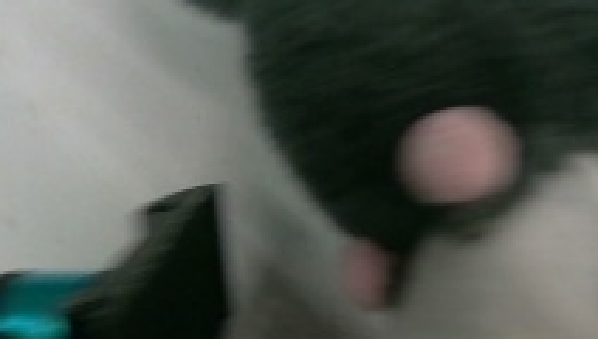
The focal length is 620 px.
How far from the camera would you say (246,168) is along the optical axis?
0.385 feet

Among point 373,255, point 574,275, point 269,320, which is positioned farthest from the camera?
point 269,320

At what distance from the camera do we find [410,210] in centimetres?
6.5

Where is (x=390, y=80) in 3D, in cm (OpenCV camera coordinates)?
(0.9, -0.9, 6.0)

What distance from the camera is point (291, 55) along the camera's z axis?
0.217ft

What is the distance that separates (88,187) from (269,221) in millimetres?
35

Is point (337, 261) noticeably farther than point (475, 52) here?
Yes

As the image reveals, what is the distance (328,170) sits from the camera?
2.69 inches

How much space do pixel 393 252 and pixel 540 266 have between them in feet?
0.069

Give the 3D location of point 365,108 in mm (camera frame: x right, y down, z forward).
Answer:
(7, -6, 63)

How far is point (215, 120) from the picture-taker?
121mm

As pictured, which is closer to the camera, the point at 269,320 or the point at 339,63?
the point at 339,63

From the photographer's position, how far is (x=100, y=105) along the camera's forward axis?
0.411 ft

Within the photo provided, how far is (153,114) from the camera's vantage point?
0.123 m

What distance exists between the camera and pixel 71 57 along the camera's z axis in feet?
0.425

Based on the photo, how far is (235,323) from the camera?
10.8cm

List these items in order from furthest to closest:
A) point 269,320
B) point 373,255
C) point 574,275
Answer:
point 269,320 > point 373,255 > point 574,275

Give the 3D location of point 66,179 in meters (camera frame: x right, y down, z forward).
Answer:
(-0.043, 0.002, 0.121)

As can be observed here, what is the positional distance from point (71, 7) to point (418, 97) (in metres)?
0.097

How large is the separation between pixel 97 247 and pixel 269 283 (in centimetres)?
3.2

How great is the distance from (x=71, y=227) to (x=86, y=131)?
0.062 ft

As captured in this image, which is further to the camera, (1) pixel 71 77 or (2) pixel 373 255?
(1) pixel 71 77

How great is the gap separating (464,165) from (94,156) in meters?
0.085
